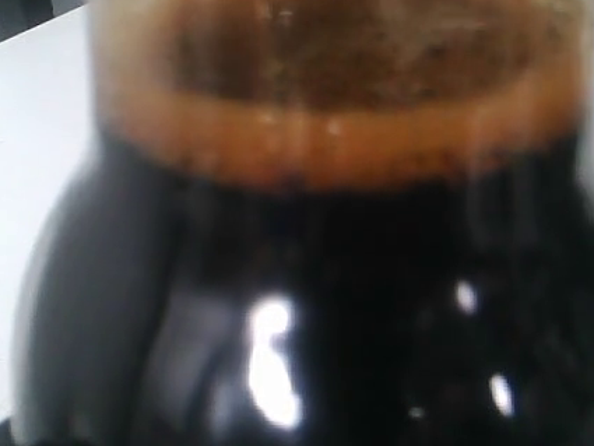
The camera depth at the spot at (21, 214) is fourteen inches.
In this image, the depth of the spot at (58, 235) is roughly fourteen inches.
Of the spot at (13, 127) and the spot at (6, 361), nearest the camera position is the spot at (6, 361).
Taking depth into account, the spot at (13, 127) and the spot at (58, 235) are five inches apart.
distance from the spot at (6, 361) to the spot at (21, 214) is roughly four inches
